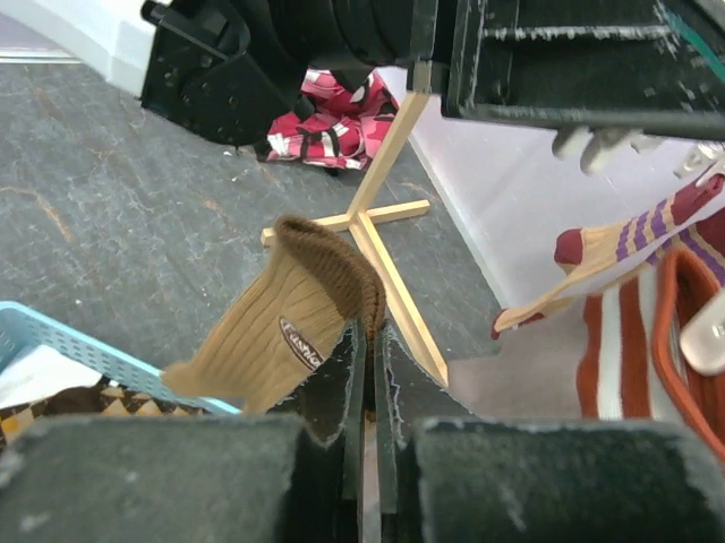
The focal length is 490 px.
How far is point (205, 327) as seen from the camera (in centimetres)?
57.4

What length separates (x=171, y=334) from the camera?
55.8cm

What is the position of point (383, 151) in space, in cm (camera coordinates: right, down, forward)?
(2.6, -14.5, 58.8)

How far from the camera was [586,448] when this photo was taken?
0.105ft

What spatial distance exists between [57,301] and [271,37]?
442 millimetres

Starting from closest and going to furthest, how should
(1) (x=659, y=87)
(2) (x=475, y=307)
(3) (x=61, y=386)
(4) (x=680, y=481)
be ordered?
(4) (x=680, y=481) < (1) (x=659, y=87) < (3) (x=61, y=386) < (2) (x=475, y=307)

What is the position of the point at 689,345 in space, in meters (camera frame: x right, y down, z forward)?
(0.101, 0.023, 0.147)

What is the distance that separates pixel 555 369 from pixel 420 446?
183 millimetres

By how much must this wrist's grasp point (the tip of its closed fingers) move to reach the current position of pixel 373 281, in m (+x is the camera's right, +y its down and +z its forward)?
(0.000, -0.014, 0.002)

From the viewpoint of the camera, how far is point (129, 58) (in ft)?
0.77

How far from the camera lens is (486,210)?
767 millimetres

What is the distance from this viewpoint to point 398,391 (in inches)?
3.47

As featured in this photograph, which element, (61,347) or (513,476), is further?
(61,347)

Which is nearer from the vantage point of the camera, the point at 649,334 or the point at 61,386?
the point at 649,334

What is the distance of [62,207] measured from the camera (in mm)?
589

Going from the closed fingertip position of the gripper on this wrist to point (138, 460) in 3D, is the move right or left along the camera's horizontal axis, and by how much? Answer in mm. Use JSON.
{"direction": "left", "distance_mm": 18}

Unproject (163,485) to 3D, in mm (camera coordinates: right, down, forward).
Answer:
(-13, 14, 31)

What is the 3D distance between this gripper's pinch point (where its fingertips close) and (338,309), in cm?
2.2

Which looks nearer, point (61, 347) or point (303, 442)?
point (303, 442)

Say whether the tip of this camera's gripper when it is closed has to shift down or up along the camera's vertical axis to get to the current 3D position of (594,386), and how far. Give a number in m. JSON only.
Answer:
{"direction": "down", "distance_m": 0.024}

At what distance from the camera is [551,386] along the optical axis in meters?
0.20

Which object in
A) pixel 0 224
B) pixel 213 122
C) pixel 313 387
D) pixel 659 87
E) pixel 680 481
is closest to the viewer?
pixel 680 481

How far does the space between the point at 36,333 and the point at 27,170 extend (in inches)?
9.55

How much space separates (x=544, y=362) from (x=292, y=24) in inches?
7.47

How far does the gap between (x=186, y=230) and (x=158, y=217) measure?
38 millimetres

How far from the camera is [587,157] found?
0.16 meters

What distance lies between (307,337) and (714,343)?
129 mm
